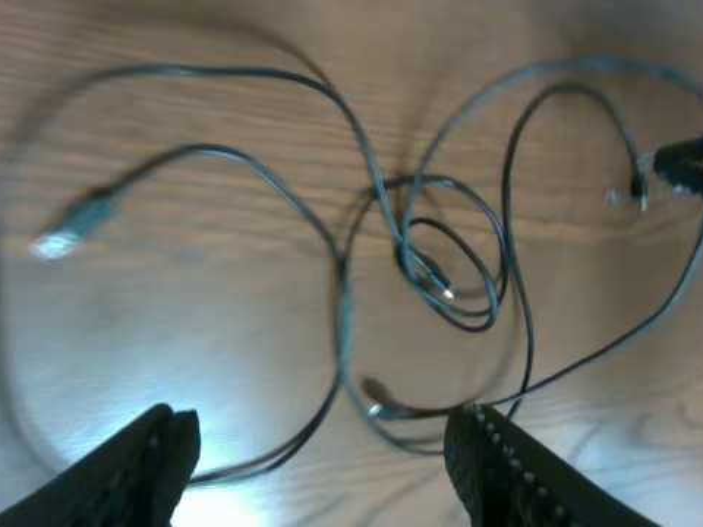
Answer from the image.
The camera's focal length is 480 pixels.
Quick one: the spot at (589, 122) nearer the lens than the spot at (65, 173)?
no
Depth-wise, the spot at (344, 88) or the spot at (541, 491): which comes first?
the spot at (541, 491)
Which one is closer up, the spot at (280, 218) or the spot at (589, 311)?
the spot at (280, 218)
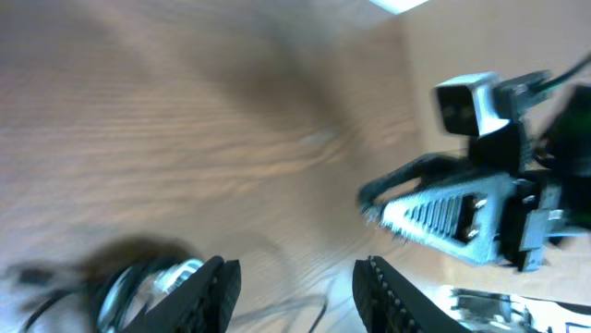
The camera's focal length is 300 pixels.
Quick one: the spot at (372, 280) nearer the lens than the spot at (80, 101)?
yes
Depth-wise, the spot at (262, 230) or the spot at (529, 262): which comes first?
the spot at (529, 262)
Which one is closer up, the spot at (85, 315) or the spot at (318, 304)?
the spot at (85, 315)
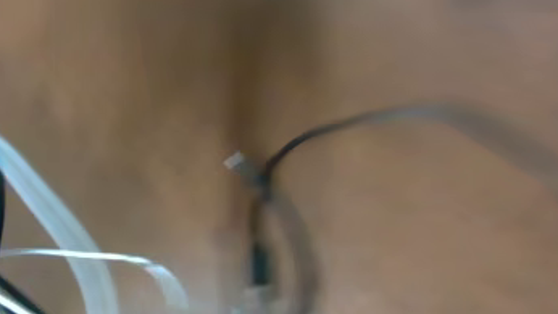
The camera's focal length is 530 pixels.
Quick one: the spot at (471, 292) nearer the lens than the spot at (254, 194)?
yes
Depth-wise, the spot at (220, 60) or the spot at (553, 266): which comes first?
the spot at (553, 266)
